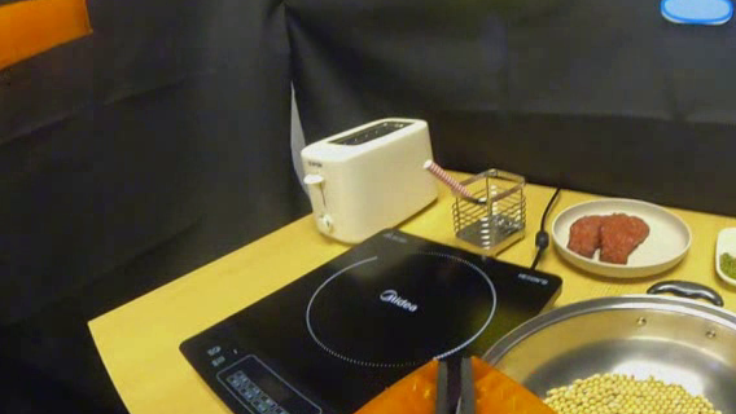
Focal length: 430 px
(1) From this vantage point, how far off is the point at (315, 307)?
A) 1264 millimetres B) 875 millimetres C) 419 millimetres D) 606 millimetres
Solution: C
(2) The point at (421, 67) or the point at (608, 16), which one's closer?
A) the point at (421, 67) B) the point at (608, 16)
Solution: B
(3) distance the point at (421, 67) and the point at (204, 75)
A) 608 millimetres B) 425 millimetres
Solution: A
